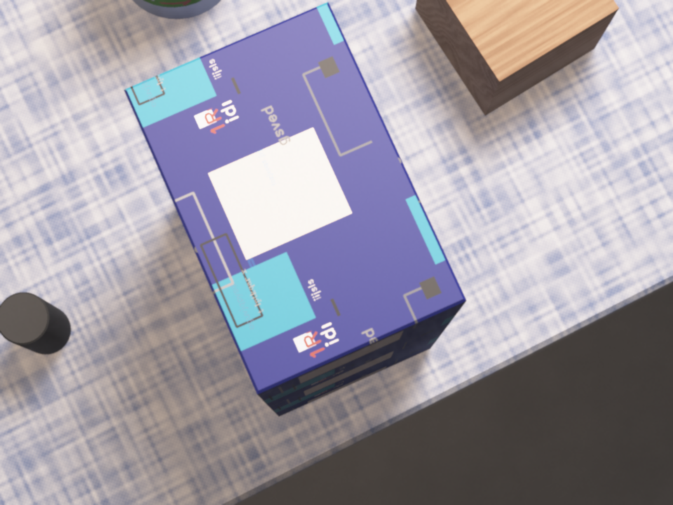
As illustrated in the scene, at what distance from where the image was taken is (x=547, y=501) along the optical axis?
1.257 m

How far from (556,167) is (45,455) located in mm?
223

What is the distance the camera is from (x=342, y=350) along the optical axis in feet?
1.317

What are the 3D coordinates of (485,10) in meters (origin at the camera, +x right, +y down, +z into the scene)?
(0.053, -0.086, 0.527)

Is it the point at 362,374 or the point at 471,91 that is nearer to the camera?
the point at 362,374

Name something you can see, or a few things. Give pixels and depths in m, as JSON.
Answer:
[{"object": "box", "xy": [298, 209], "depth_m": 0.407}]

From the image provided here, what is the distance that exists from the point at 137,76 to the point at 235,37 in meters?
0.041

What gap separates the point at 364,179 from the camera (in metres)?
0.409

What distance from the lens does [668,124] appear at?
22.55 inches

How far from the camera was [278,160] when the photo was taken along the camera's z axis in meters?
0.409

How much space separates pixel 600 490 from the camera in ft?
4.129

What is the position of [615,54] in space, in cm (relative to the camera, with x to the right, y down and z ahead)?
(10.9, -7.7, 57.7)

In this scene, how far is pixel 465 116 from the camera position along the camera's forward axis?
0.573 metres

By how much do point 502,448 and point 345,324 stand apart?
88.5 cm

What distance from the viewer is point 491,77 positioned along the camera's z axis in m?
0.531

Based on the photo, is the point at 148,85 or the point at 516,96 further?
the point at 516,96

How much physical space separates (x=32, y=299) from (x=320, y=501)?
2.528 ft

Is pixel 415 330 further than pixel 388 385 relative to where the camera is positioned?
No
